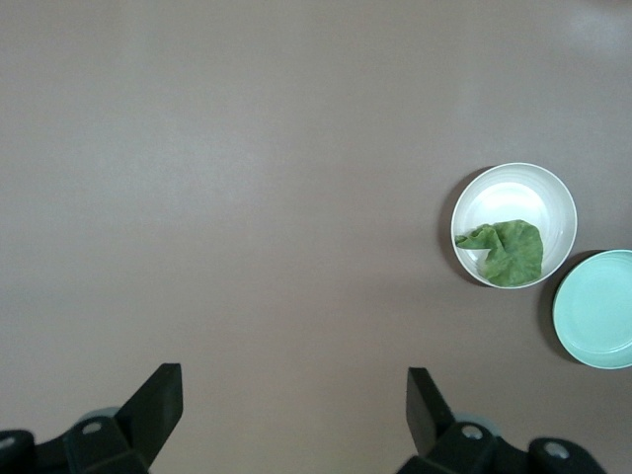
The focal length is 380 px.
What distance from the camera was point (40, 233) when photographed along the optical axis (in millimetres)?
614

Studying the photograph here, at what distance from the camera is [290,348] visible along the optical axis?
0.640m

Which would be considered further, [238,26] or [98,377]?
[98,377]

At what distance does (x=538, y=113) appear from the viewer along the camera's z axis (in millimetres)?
600

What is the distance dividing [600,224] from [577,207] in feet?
0.163

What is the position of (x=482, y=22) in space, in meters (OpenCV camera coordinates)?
(0.251, -0.337, 0.584)

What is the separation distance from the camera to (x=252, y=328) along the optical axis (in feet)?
2.083

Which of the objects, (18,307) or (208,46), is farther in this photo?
(18,307)

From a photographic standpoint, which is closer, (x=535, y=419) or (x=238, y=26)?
(x=238, y=26)

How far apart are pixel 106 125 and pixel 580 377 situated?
887 millimetres

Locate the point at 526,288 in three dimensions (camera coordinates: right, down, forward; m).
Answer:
(0.345, 0.079, 0.632)

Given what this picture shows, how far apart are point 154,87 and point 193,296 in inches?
13.22

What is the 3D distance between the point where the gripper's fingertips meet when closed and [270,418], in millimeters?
550

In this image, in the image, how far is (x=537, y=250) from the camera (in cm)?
60.2

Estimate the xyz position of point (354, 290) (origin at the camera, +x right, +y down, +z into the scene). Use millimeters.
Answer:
(57, 81, 630)

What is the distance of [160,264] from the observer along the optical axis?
0.622m

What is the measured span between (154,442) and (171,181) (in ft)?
1.762

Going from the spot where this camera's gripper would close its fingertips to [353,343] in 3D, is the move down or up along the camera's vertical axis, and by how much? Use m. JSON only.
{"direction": "down", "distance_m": 0.108}

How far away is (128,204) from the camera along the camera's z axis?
61.1cm

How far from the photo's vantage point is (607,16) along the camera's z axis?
0.585 m

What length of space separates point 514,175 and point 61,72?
2.375 feet

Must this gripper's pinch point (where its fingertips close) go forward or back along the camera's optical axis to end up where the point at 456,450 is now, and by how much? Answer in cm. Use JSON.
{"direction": "back", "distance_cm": 6.7}

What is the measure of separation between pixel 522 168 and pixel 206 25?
53.6 cm

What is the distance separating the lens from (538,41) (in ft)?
1.929

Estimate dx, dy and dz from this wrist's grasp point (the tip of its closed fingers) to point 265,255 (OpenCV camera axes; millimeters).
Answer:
(-77, -40, 457)
